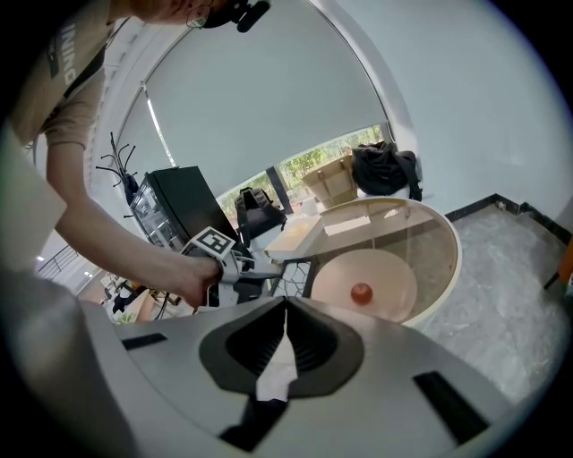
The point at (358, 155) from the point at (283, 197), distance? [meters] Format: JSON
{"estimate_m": 0.612}
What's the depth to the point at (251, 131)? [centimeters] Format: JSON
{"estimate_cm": 80.9}
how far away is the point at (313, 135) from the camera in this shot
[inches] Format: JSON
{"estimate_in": 30.0}
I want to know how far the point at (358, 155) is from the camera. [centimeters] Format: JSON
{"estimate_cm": 59.4}
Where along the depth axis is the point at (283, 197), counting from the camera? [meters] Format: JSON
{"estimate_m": 1.044}
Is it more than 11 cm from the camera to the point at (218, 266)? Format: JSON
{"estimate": true}
